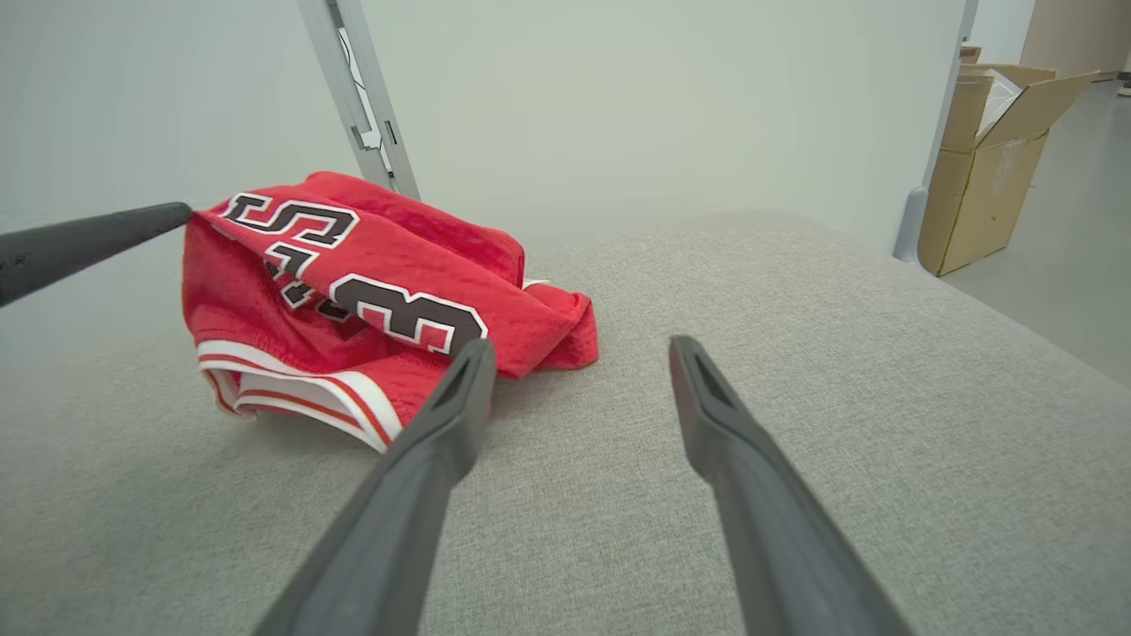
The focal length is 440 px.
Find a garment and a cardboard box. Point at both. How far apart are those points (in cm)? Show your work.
Garment: at (347, 283), depth ≈ 22.5 cm
Cardboard box: at (987, 160), depth ≈ 86.0 cm
Difference across the image ≈ 102.8 cm
Depth difference = 86.0 - 22.5 = 63.5 cm
Distance = √(difference across the image² + depth difference²) = √(102.8² + 63.5²) = 120.8 cm
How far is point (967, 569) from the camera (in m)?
0.172
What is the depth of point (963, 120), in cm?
80.2
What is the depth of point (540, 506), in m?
0.217
